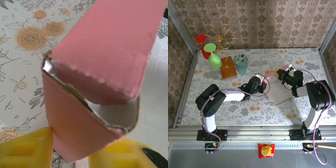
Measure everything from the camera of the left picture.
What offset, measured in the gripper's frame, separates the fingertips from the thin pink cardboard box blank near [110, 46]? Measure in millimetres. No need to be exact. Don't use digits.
right: fourteen millimetres, up: sixty millimetres, back: sixteen millimetres
